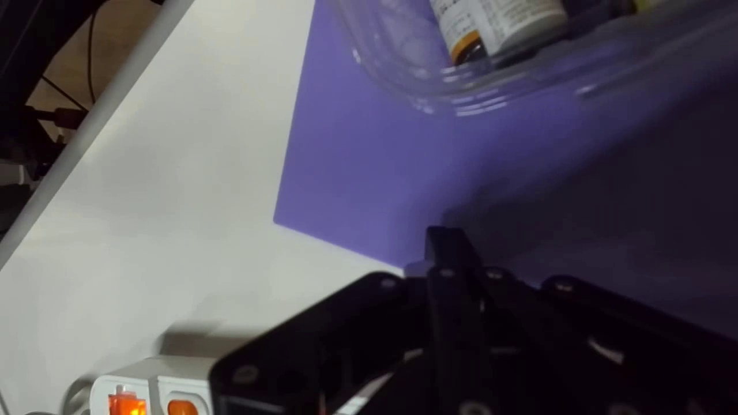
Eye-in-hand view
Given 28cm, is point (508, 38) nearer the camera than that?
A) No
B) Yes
B
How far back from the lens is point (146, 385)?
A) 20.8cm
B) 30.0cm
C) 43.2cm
A
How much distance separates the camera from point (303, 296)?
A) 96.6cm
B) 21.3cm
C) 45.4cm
B
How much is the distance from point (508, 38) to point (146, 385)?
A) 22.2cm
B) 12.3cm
A
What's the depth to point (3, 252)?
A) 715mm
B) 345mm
B
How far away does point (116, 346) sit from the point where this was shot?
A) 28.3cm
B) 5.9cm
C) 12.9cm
A
